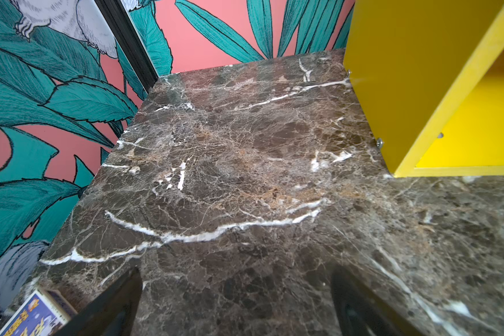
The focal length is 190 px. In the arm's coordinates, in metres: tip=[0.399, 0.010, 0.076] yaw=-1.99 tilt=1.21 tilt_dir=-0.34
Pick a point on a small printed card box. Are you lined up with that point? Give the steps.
Small printed card box: at (30, 318)
Going straight down, the gripper lands at: (251, 300)
Offset right in the image ≈ -0.168 m
Offset up in the image ≈ -0.009 m
Image right, in the arm's axes = (cos(yaw), sin(yaw)) = (cos(-1.99), sin(-1.99)) = (-0.407, -0.913)
Image up, in the arm's axes = (-sin(yaw), cos(yaw)) = (0.913, -0.407)
Move = offset right · image right + offset up · image up = -0.168 · (-0.407, -0.913) + (-0.009) · (0.913, -0.407) = (0.060, 0.157) m
New position = tip + move = (0.399, 0.010) + (0.060, 0.157) = (0.459, 0.167) m
Length of the move = √(0.060² + 0.157²) = 0.168 m
Lined up (within 0.02 m)? 0.168 ≥ 0.02, so no
